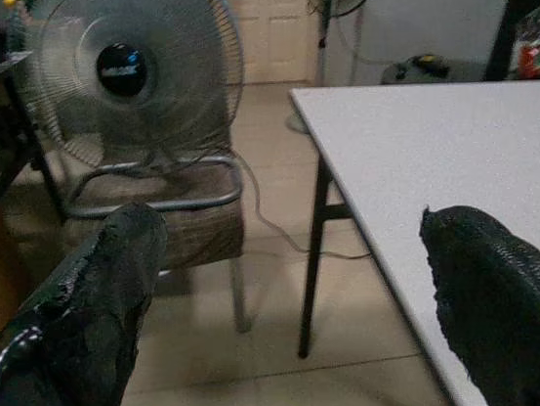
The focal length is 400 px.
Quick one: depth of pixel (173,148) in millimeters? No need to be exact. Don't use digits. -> Eight hundred thirty-one millimetres.
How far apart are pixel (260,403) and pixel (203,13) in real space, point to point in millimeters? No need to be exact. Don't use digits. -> Seven hundred ninety-three millimetres.
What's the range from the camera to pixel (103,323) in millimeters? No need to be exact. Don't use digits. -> Sixty-eight millimetres.
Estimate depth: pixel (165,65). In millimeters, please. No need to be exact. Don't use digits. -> Seven hundred thirty-three millimetres.
